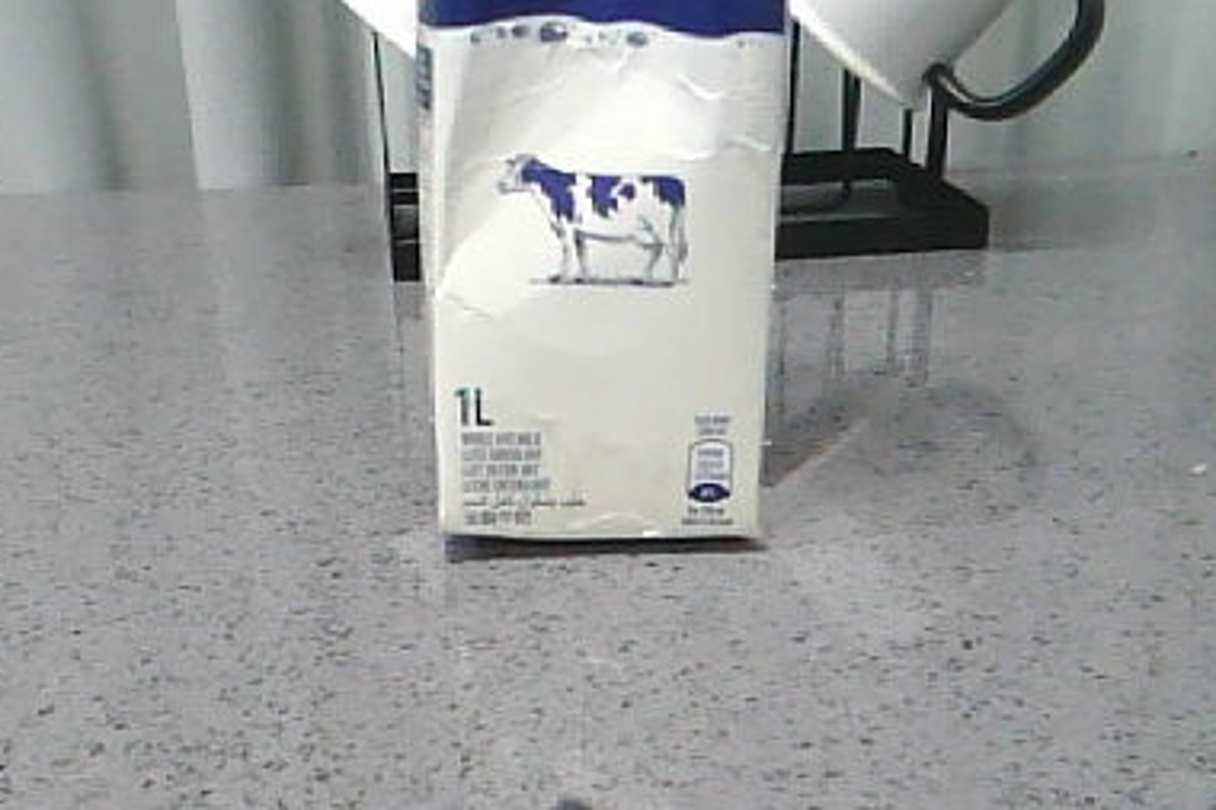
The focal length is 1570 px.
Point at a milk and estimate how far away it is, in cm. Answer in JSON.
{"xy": [600, 30], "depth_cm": 31.3}
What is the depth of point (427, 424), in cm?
44.8
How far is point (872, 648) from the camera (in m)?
0.320
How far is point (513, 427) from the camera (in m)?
0.345
